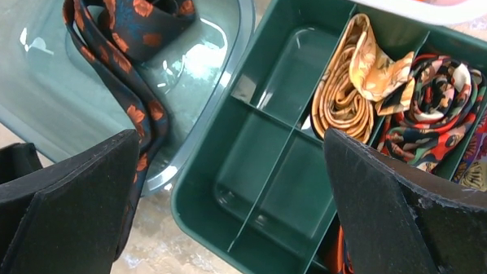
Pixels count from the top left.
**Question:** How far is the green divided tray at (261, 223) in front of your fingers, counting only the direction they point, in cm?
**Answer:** 2.7 centimetres from the fingertips.

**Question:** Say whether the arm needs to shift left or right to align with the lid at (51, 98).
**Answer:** left

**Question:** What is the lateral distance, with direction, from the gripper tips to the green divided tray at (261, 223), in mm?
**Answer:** 31 millimetres right, roughly.

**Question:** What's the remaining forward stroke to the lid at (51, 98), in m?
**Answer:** 0.184 metres along the approach axis.

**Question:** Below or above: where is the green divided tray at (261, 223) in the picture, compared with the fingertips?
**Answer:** The green divided tray at (261, 223) appears below the fingertips in the picture.

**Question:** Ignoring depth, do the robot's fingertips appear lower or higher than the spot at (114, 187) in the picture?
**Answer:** In the picture, the robot's fingertips appear higher than the spot at (114, 187).

